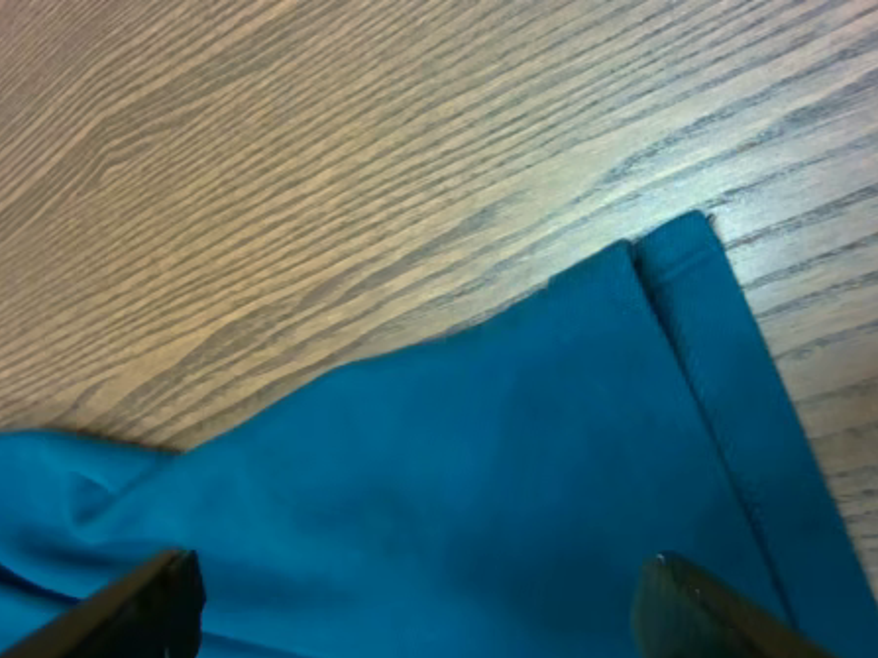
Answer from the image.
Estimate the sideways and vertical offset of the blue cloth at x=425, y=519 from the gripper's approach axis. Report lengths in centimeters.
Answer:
0.2 cm right, 6.0 cm down
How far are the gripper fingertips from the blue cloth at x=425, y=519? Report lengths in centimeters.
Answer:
around 10.7 cm
